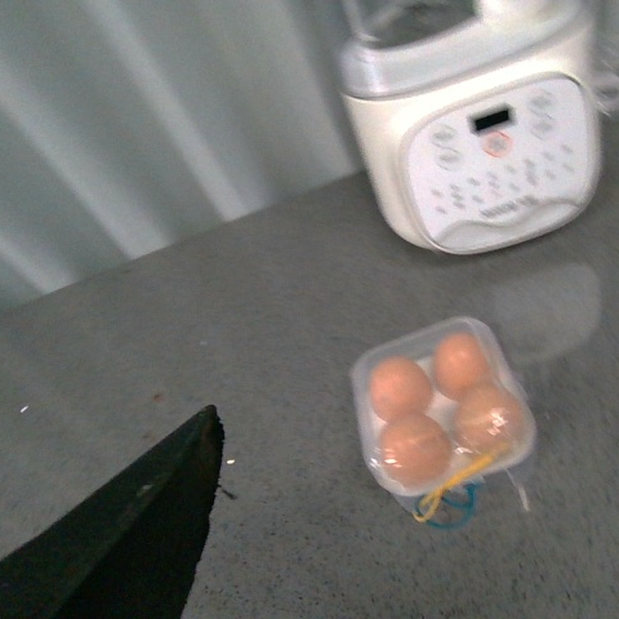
> If the gripper closed right now aiming at the top egg at (461, 361), on which side of the top egg at (461, 361), from the camera's view, would the gripper close, right or left?
left
> In photo terms, if a rope tied to the white kitchen machine at (472, 110) is pulled leftwards, does the white kitchen machine at (472, 110) move toward the centre or away from the centre?
toward the centre
